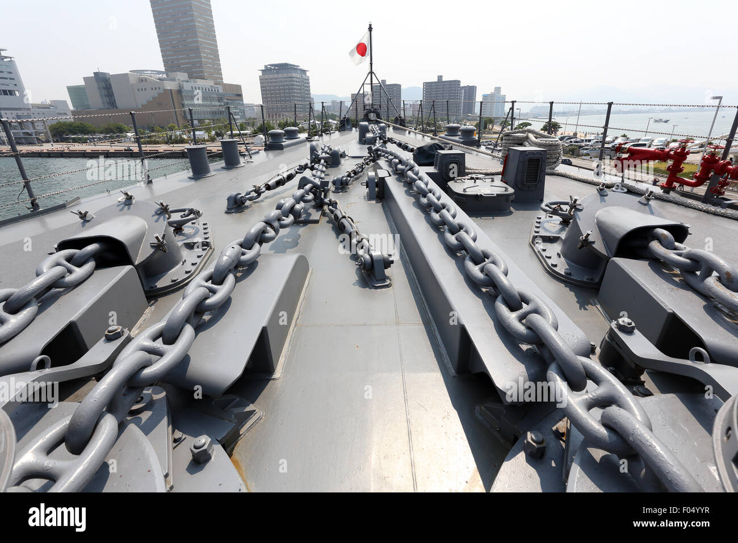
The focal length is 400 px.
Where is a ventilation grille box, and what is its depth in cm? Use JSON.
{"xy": [526, 173], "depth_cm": 463.0}
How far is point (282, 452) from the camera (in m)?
2.127
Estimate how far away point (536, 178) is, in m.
4.652
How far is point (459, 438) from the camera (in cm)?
216.3
